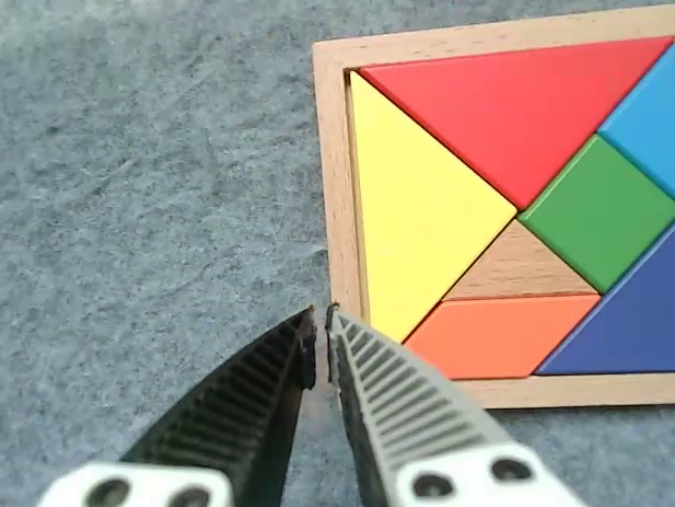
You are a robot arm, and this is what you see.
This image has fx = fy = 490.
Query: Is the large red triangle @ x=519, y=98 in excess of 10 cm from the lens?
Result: Yes.
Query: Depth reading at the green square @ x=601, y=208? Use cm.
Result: 15.0
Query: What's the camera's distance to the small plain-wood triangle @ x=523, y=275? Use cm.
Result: 15.3
